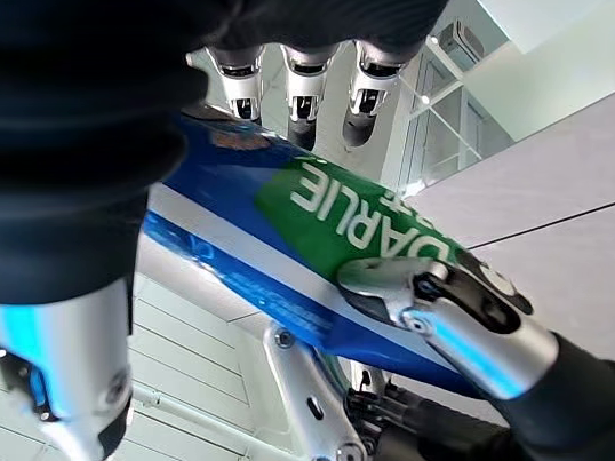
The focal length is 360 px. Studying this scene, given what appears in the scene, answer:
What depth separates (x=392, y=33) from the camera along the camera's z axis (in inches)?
3.34

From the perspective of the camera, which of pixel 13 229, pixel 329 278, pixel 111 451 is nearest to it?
pixel 13 229

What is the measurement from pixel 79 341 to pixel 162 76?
5.0 centimetres

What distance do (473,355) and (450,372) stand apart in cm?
2.1

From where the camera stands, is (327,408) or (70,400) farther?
(327,408)

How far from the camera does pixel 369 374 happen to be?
15.0 centimetres

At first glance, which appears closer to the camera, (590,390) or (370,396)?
(590,390)

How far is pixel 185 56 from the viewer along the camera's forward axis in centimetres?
6.7

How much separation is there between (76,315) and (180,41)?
52 mm

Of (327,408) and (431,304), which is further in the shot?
(327,408)

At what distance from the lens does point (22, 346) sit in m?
0.060

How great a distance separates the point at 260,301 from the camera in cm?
13.4

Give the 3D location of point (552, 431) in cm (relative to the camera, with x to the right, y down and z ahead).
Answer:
(5.4, 4.5, 8.5)

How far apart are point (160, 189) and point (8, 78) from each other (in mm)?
69

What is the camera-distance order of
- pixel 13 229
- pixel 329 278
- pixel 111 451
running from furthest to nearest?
pixel 329 278 > pixel 111 451 > pixel 13 229

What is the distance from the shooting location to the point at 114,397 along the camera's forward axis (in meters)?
0.075

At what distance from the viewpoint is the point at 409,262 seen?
0.118 meters

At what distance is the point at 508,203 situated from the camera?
74.2 centimetres

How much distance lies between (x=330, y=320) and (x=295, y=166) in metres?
0.055

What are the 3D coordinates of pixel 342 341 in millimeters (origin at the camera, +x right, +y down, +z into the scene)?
(12, 37, 123)

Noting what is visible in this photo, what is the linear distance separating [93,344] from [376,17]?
88 millimetres

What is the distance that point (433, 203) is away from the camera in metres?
0.806

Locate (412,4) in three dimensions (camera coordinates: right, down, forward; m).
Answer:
(0.021, -0.047, 0.078)
